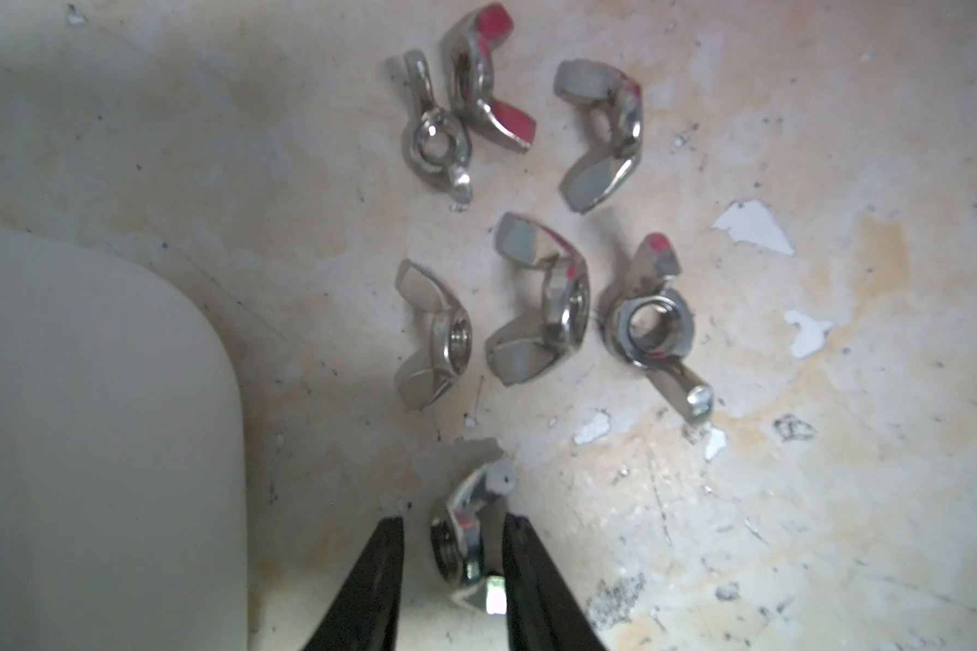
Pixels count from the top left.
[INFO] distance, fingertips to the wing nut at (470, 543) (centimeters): 0.9
